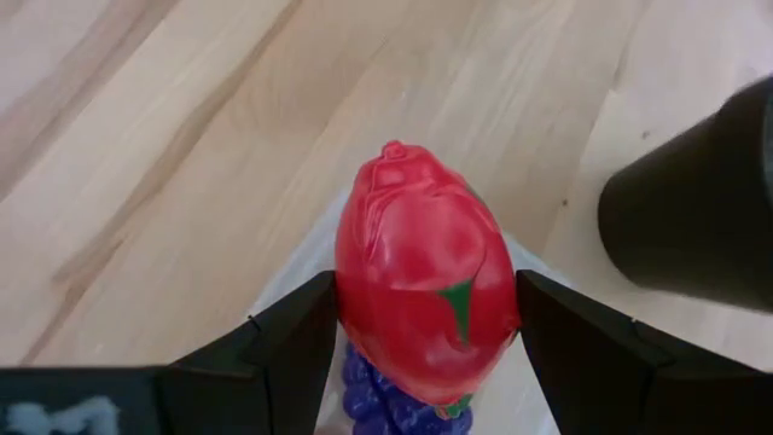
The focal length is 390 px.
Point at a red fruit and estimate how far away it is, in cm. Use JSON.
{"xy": [428, 309], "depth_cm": 8.4}
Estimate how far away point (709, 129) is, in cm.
17.3
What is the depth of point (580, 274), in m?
0.23
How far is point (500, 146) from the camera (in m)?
0.23
